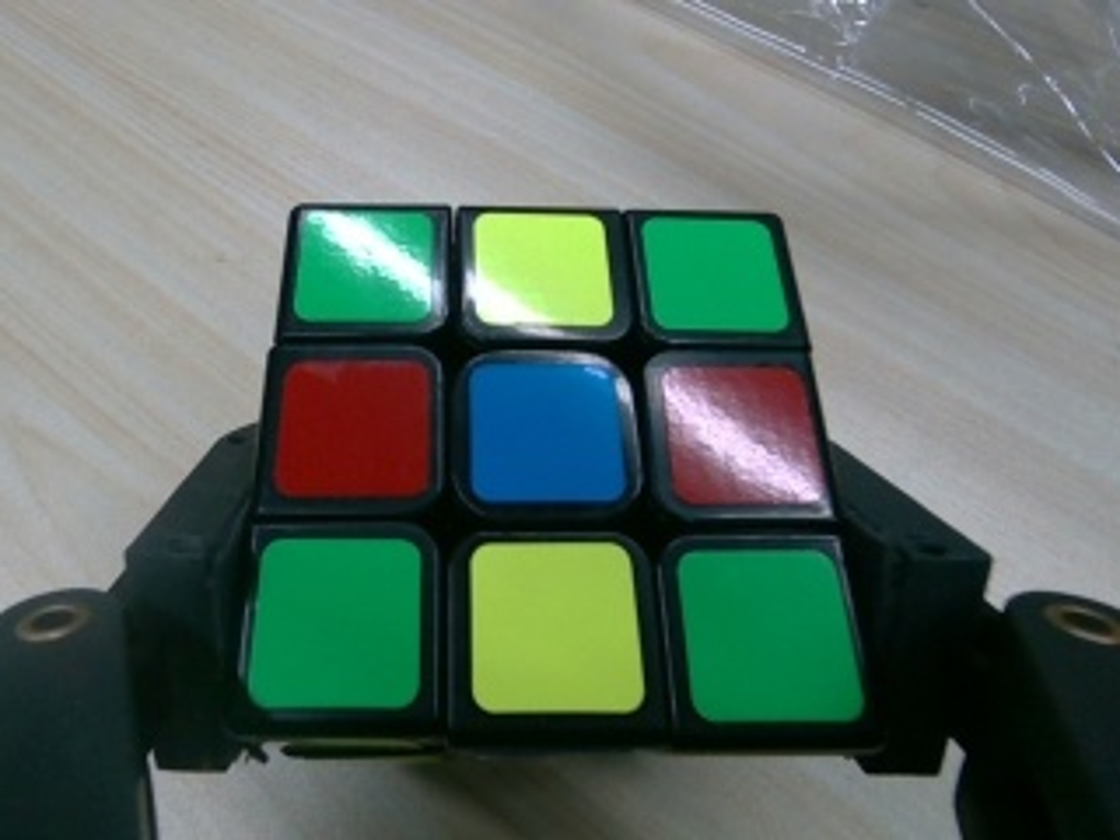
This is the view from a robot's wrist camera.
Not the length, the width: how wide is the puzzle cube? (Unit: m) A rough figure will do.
0.05 metres

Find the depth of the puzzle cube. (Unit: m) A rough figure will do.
0.06 metres

